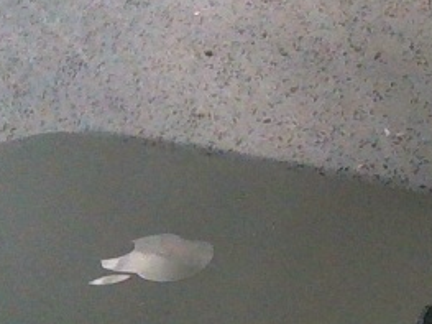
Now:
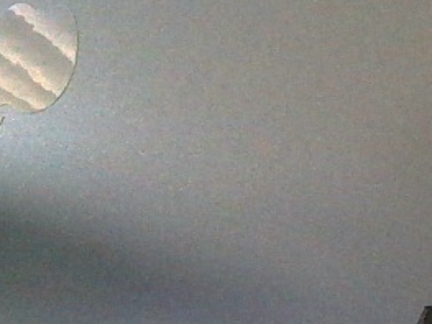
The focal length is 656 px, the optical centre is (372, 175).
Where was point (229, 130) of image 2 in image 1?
out of view
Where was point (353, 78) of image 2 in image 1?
out of view
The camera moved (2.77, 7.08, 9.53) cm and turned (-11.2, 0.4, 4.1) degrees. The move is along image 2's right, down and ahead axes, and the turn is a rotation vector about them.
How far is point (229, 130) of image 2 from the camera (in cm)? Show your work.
Match in image 1: out of view, so can't triangulate
Estimated depth ≈ 12.9 cm
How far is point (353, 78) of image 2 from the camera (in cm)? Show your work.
Match in image 1: out of view, so can't triangulate
Estimated depth ≈ 12.6 cm
